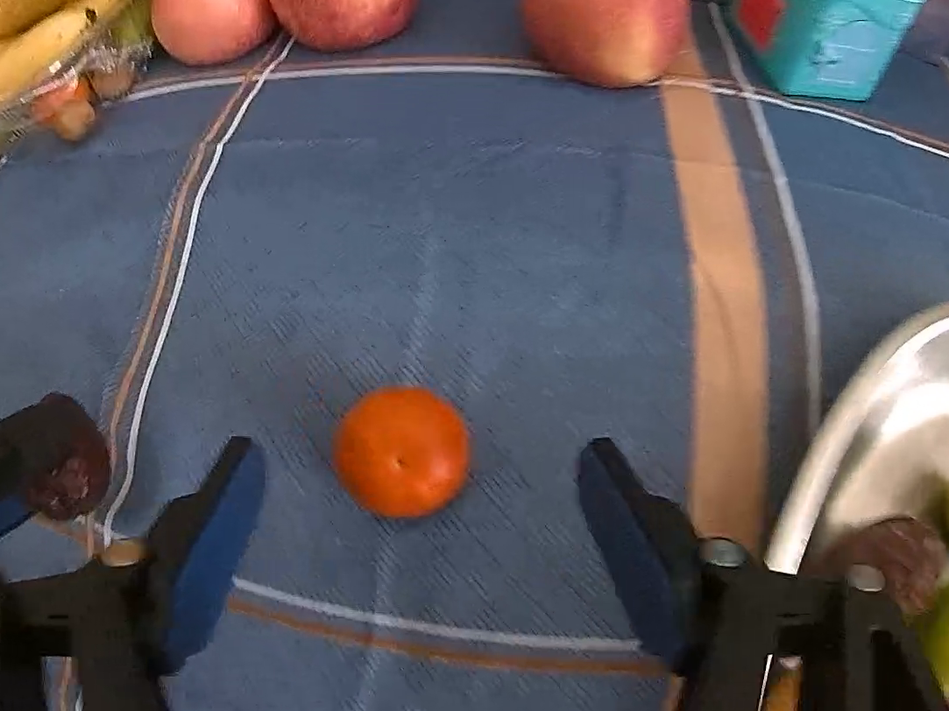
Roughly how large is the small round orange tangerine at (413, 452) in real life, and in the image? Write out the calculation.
True span: about 3.8 cm
Edge pixels: (330, 452), (470, 452)
Span in the image = 470 - 330 = 140 px
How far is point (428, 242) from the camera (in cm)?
18.7
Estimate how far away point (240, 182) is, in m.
0.21
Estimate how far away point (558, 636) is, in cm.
12.7
